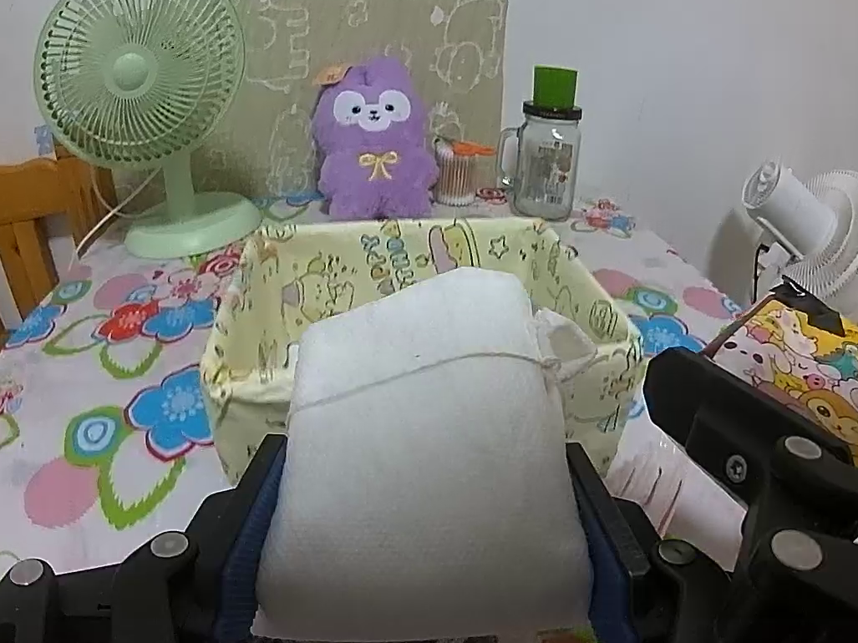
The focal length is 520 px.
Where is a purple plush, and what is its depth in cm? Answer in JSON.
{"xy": [379, 169], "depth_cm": 56.0}
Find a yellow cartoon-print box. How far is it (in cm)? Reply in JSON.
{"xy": [300, 275], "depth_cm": 33.3}
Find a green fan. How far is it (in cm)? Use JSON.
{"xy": [138, 67], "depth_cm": 37.2}
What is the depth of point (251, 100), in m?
0.617
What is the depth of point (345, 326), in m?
0.133
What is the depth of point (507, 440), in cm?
9.8
